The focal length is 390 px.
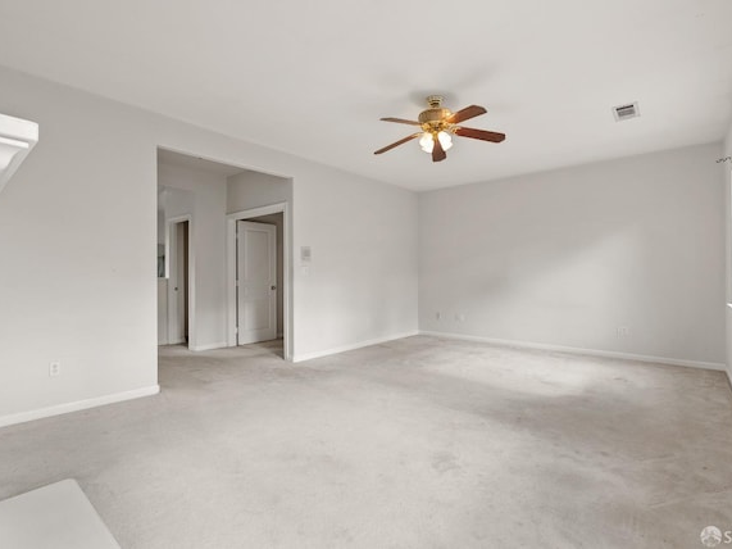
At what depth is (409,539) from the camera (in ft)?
5.49

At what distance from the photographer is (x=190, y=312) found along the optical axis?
5813mm

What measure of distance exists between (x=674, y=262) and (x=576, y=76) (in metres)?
2.98

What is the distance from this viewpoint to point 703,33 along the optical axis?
8.00ft

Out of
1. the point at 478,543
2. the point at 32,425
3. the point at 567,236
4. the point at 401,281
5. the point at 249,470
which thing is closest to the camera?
the point at 478,543

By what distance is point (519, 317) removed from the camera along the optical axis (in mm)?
5875

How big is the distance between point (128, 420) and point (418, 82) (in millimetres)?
3447

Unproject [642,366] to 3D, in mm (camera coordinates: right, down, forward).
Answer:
(3278, 1082, 4581)

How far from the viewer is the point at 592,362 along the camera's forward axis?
480cm

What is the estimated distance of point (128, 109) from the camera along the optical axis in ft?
11.9

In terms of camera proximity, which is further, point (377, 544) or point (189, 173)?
point (189, 173)

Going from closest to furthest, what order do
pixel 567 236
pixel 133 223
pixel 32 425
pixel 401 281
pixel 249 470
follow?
1. pixel 249 470
2. pixel 32 425
3. pixel 133 223
4. pixel 567 236
5. pixel 401 281

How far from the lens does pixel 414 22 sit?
7.87 ft

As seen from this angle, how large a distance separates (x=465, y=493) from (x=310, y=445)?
105 centimetres

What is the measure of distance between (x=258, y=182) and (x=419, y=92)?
10.0ft

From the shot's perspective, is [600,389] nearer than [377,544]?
No

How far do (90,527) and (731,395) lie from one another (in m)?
4.74

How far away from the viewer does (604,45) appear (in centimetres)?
259

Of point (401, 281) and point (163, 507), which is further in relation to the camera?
point (401, 281)

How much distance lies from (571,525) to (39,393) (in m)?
3.74

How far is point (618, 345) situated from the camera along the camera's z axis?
16.5ft

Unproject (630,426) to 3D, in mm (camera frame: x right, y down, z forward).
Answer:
(1925, 1105, 2824)

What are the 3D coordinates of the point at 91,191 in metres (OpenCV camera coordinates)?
(-2.33, -0.70, 3.42)
